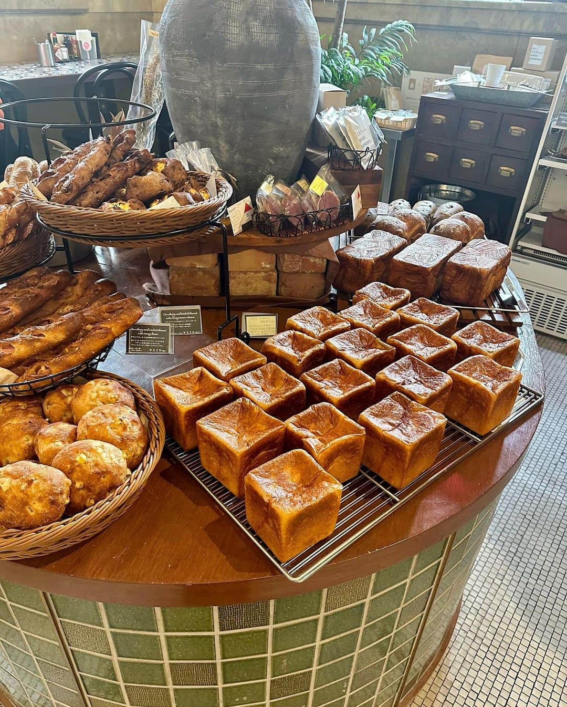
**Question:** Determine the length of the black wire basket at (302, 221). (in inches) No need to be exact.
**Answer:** 7 inches, roughly.

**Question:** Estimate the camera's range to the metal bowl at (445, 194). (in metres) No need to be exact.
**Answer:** The depth is 2.81 metres.

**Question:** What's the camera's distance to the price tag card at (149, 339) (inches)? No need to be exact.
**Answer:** 54 inches or so.

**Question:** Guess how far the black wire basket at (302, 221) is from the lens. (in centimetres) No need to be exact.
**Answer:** It's about 143 centimetres away.

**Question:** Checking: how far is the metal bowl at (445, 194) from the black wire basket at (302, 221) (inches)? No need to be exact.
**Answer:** ~61 inches

